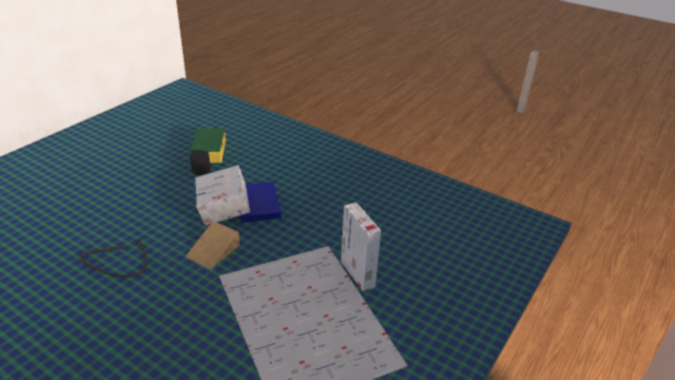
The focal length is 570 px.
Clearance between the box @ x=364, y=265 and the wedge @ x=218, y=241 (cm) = 19.5
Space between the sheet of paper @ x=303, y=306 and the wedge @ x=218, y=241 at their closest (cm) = 2.3
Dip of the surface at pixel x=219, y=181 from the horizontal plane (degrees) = 13
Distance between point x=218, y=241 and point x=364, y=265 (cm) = 28.2
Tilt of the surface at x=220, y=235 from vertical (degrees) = 68
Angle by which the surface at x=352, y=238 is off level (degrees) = 90
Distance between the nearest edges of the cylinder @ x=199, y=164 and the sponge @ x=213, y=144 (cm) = 0.8
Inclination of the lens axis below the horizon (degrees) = 35
